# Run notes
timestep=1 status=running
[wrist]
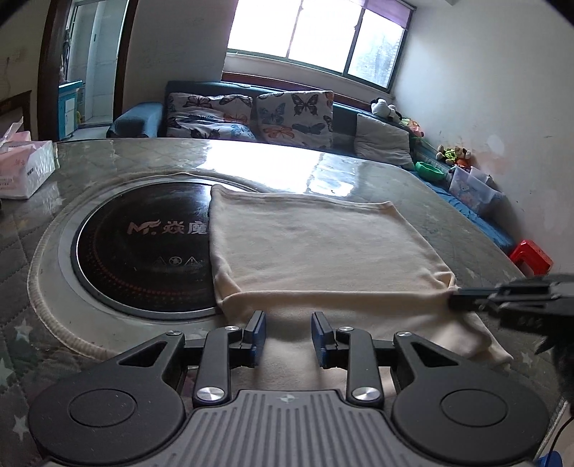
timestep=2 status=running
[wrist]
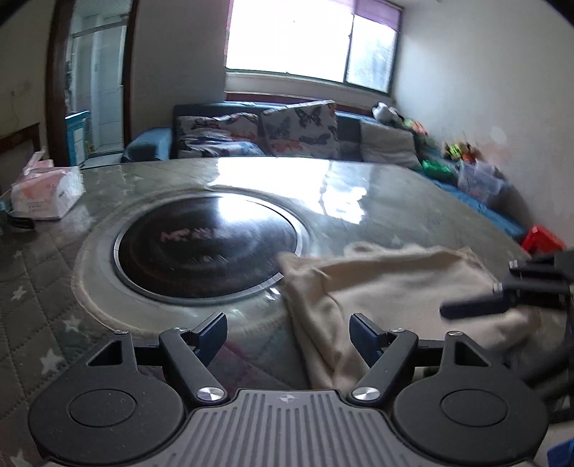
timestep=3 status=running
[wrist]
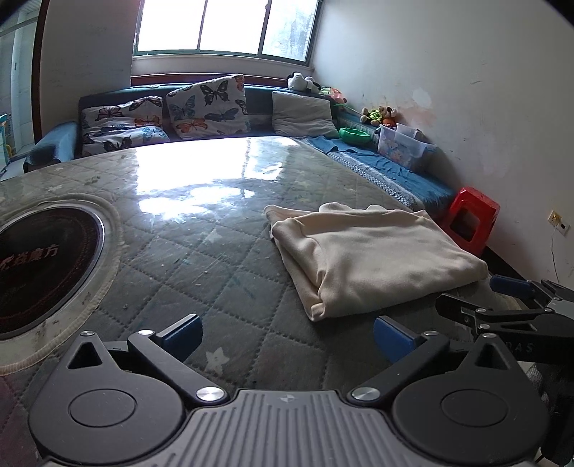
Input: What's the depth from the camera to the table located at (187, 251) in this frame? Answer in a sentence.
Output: The table located at (187, 251) sits about 25.4 cm away.
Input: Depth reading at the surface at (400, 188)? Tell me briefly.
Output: About 144.3 cm.
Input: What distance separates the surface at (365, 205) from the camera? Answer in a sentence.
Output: I'd say 42.5 cm.
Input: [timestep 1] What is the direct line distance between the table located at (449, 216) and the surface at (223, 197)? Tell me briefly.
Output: 46.8 cm or so.
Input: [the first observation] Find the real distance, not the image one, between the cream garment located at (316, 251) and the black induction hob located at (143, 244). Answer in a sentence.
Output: My estimate is 17.6 cm.
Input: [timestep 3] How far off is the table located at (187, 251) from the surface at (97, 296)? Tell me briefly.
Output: Estimated: 10.1 cm.
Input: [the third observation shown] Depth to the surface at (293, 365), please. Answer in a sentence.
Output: I'd estimate 18.3 cm.
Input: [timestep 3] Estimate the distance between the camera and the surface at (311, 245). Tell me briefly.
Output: 25.6 cm, roughly.
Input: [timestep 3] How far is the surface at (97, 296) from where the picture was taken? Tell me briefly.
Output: Roughly 18.8 cm from the viewpoint.
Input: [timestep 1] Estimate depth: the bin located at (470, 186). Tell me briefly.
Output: 168.7 cm, roughly.
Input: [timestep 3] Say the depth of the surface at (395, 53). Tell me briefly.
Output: Roughly 174.7 cm.
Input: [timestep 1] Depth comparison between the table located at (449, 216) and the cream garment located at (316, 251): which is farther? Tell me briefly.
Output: Probably the table.
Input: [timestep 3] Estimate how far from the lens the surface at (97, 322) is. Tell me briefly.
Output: 16.9 cm.
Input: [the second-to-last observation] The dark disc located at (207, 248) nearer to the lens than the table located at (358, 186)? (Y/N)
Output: Y
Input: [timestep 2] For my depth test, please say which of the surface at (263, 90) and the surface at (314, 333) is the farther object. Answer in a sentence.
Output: The more distant is the surface at (263, 90).
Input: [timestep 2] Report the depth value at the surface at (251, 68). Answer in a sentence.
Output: The camera is 229.8 cm from the surface at (251, 68).
